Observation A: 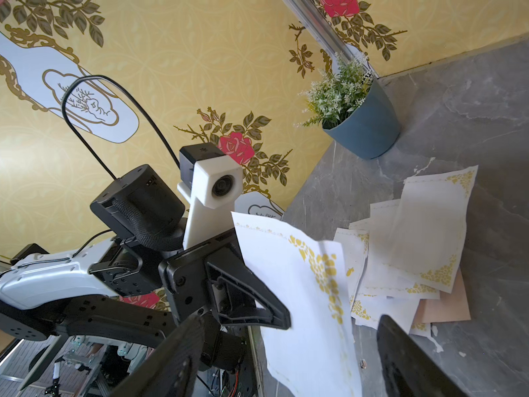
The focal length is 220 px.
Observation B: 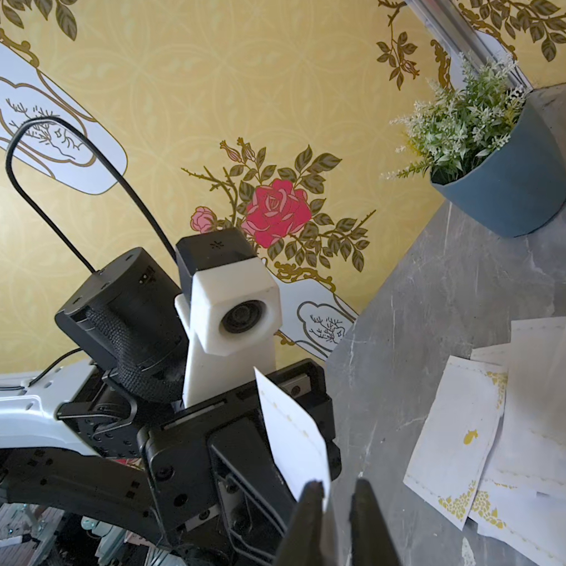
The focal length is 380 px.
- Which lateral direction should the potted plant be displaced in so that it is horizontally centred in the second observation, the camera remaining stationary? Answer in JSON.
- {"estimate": "left"}
